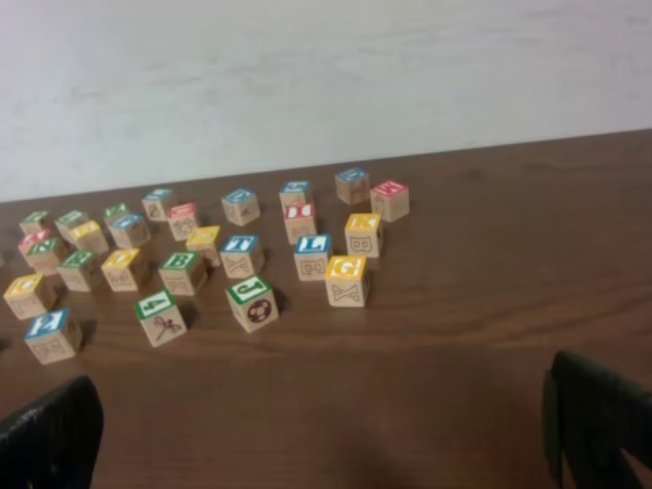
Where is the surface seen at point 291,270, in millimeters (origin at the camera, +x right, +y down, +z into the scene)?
(-33, 25, 416)

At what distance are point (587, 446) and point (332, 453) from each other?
198 millimetres

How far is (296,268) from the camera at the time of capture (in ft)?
1.290

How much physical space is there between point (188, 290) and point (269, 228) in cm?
12.2

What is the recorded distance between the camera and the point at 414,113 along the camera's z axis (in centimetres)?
56.0

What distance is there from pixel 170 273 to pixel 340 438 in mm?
217

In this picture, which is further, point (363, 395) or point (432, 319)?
point (432, 319)

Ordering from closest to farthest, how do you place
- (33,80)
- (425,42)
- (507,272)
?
(507,272)
(425,42)
(33,80)

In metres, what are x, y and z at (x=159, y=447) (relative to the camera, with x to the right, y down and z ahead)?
(-0.106, 0.130, 0.277)

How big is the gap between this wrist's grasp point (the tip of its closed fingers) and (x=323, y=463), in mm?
183

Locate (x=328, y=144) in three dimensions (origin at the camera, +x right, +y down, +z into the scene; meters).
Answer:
(0.002, -0.134, 0.594)

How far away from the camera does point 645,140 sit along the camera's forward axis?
528mm

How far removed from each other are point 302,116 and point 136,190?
0.890 ft

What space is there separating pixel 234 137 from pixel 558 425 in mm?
568

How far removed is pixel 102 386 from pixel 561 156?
20.88 inches

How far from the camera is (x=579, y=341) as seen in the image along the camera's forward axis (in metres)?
0.299

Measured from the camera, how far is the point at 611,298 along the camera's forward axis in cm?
32.8

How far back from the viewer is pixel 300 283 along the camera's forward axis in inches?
15.66

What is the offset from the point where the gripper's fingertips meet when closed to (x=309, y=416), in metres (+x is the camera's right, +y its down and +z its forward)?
(-0.007, 0.075, 0.186)

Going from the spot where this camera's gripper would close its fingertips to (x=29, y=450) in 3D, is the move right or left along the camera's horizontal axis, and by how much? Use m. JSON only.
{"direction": "left", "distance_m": 0.045}

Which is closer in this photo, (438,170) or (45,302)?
(45,302)

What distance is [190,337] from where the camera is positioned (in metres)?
0.358

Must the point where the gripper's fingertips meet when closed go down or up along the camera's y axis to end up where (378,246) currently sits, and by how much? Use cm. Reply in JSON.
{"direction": "up", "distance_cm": 3.3}

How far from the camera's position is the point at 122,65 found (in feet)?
1.836

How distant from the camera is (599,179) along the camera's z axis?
0.470m

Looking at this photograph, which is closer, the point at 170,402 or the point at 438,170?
the point at 170,402

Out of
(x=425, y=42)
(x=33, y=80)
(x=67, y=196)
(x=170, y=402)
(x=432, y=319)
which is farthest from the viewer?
(x=67, y=196)
